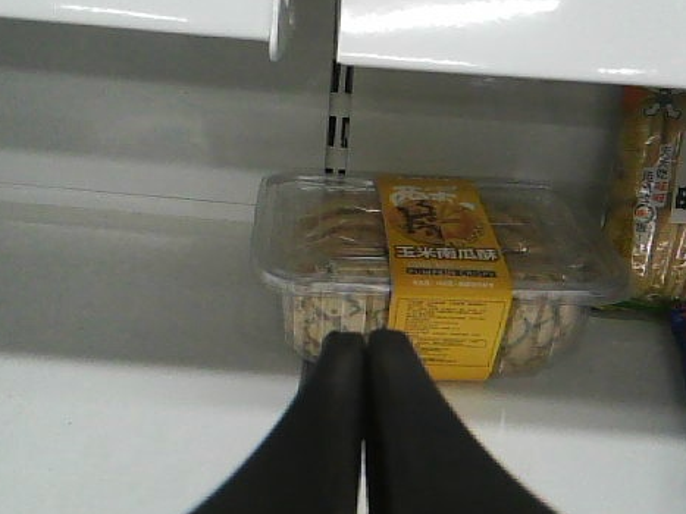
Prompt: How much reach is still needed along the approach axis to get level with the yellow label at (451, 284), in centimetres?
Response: 28.7 cm

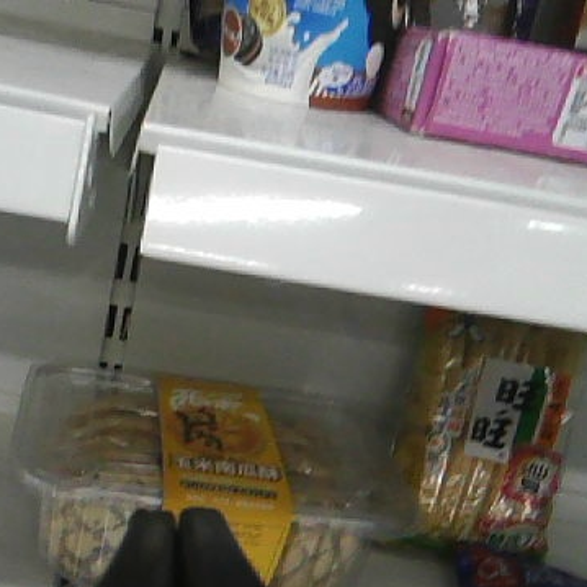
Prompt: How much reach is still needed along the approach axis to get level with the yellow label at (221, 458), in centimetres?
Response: 32.2 cm

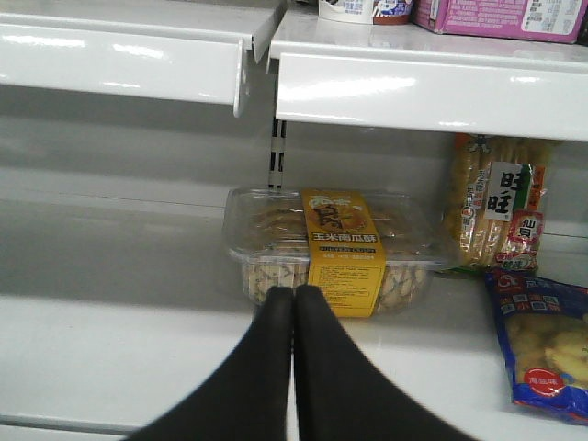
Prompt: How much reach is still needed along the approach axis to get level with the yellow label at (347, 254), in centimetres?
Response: 28.8 cm

